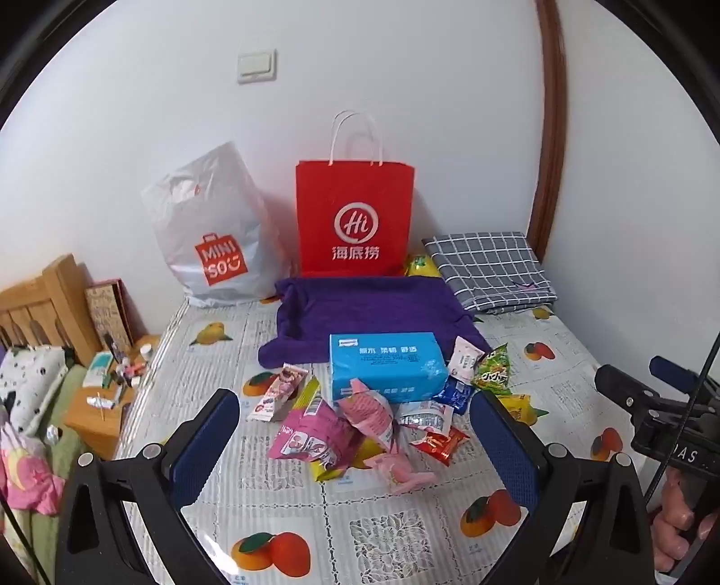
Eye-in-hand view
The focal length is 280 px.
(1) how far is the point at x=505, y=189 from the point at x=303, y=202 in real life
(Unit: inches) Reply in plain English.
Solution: The point at x=303, y=202 and the point at x=505, y=189 are 22.3 in apart.
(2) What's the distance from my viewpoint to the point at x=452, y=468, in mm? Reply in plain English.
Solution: The estimated depth of the point at x=452, y=468 from the camera is 280 mm.
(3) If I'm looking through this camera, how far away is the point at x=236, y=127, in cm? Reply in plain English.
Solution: From the viewpoint of this photo, the point at x=236, y=127 is 47.0 cm away.
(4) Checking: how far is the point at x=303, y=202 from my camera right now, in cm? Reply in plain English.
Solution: Looking through the camera, the point at x=303, y=202 is about 48.0 cm away.
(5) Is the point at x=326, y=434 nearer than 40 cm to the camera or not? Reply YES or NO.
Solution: YES.
